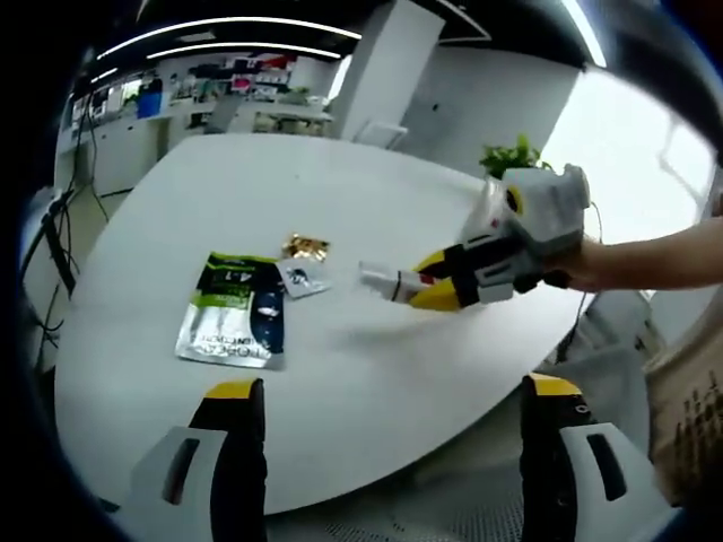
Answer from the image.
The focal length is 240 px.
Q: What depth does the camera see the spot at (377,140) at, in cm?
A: approximately 122.3 centimetres
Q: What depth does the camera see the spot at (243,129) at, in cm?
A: approximately 152.3 centimetres
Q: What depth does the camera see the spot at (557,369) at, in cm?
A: approximately 26.9 centimetres
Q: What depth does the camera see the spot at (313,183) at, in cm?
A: approximately 52.0 centimetres
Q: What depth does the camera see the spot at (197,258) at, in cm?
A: approximately 24.4 centimetres
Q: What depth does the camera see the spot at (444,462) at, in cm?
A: approximately 17.1 centimetres
